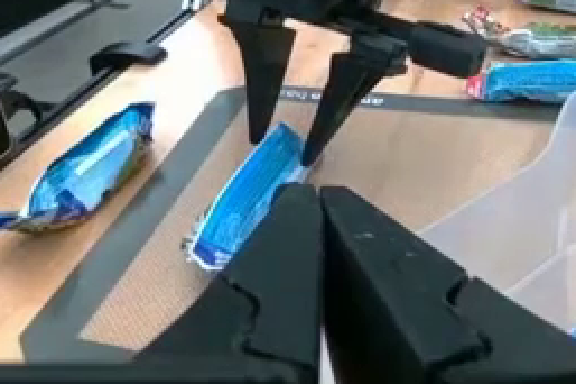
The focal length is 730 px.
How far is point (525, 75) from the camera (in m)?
0.493
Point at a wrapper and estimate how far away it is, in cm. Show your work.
Location: (88, 174)
Opposite edges: (61, 157), (98, 205)
Apparent span = √((98 − 61)² + (205 − 157)²) = 61 px
Real span ≈ 3.5 cm
Distance = focal length × real span ÷ apparent span = 730 × 3.5 ÷ 61 = 41.9 cm
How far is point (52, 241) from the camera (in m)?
0.384
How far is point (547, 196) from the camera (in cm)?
32.3
